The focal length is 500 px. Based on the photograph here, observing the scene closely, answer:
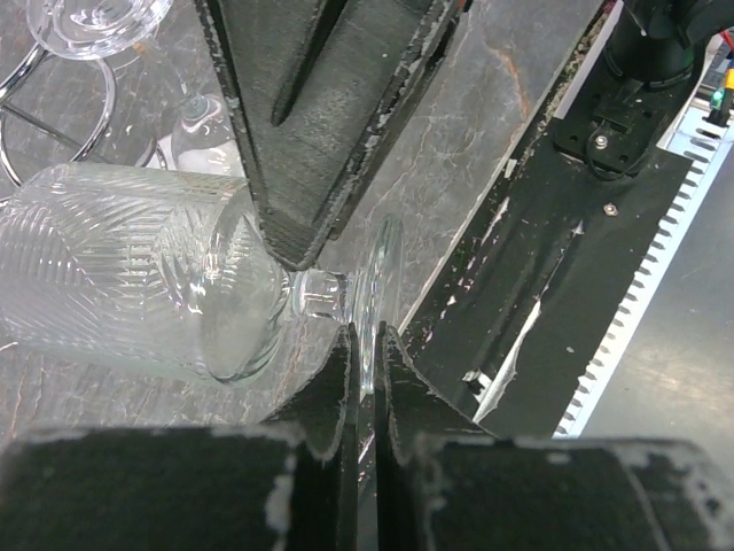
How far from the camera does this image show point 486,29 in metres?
0.44

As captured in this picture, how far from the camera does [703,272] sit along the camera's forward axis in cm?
34.8

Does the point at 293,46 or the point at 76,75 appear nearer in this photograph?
the point at 293,46

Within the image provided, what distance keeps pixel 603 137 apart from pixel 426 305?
0.618ft

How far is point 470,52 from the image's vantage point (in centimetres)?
43.6

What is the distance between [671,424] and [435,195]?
0.24 meters

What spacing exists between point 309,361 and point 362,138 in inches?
12.21

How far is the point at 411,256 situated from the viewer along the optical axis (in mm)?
406

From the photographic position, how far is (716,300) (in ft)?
1.12

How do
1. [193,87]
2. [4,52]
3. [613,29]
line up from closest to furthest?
[613,29], [193,87], [4,52]

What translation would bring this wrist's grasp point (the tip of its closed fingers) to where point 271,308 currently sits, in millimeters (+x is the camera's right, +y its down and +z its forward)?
(-30, -9, 3)

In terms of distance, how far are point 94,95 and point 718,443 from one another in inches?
25.21

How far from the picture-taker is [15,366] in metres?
0.48

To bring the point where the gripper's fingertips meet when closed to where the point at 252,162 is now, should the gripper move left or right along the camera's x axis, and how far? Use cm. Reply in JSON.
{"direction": "left", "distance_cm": 2.9}

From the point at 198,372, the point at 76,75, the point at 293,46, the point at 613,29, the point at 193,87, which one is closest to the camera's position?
the point at 293,46

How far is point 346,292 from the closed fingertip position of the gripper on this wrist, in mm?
16

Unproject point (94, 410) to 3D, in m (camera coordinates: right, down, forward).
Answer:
(-0.243, 0.120, 0.444)

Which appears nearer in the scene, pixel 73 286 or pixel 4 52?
pixel 73 286

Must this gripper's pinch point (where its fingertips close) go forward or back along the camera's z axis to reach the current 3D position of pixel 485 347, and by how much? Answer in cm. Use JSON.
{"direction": "forward", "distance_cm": 22.4}

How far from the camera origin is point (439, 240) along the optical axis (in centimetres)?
40.3

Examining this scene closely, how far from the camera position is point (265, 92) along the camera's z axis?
0.12 meters

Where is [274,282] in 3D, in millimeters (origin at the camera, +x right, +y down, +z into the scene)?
(-28, 2, 152)

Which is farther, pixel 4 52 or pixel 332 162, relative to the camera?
pixel 4 52

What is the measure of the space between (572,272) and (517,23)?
0.750ft

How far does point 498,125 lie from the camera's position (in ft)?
1.36

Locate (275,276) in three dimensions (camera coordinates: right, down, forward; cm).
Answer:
(-2.8, 0.0, 15.3)

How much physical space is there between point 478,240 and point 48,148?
0.46m
